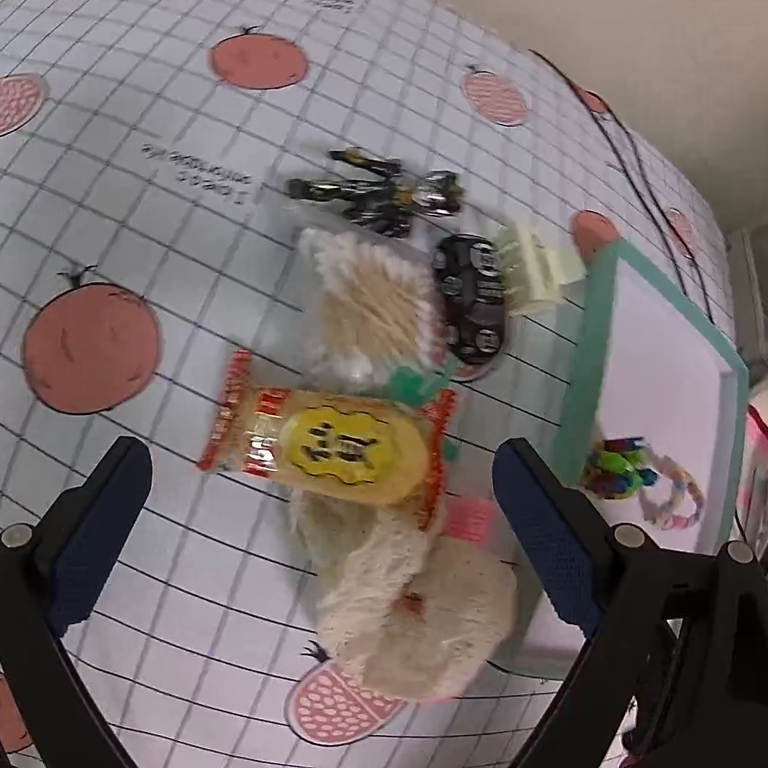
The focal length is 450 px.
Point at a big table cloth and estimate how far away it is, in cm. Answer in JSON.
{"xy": [43, 196], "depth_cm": 20.2}
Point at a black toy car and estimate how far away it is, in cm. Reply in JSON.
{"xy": [472, 299], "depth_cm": 22.0}
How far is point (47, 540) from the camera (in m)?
0.065
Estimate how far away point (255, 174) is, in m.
0.238
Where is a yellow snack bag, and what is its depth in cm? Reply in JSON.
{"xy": [329, 450], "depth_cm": 16.1}
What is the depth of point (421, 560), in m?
0.149
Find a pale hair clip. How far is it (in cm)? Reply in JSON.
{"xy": [531, 270], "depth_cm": 23.1}
